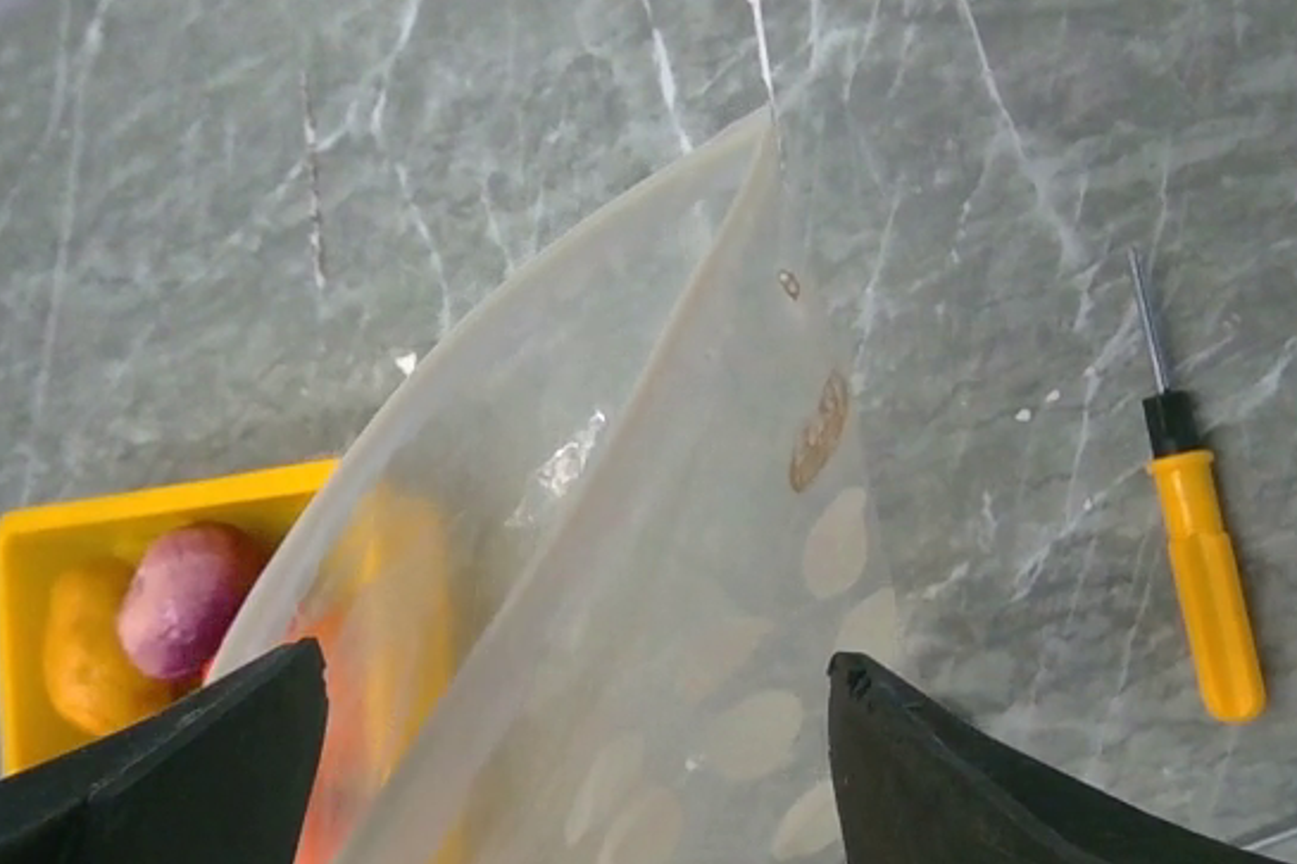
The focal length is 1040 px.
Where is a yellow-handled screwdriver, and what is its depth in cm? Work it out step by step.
Pixel: (1181, 460)
Edges: (1131, 248), (1239, 722)
Apparent span = √((1239 - 1131)² + (722 - 248)²) = 486 px
True span ≈ 14.8 cm
Depth = focal length · true span / apparent span = 1040 · 14.8 / 486 = 31.7 cm
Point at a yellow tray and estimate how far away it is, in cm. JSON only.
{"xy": [60, 534], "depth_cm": 48.6}
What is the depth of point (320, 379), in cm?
48.5
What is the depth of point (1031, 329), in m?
0.339
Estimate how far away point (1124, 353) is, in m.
0.326
